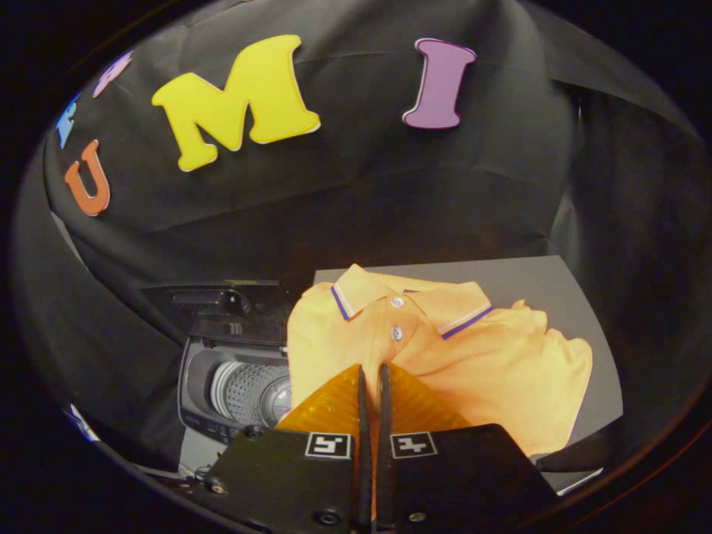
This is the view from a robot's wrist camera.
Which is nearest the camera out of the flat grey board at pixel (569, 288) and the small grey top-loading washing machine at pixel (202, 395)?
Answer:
flat grey board
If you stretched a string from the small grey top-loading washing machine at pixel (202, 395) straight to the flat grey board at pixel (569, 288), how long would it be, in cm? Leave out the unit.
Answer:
80.0
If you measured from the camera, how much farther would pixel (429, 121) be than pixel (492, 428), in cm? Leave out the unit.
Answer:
36.8
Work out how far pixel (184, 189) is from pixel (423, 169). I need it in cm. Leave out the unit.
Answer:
62.8
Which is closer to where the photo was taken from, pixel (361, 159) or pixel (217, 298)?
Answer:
pixel (217, 298)
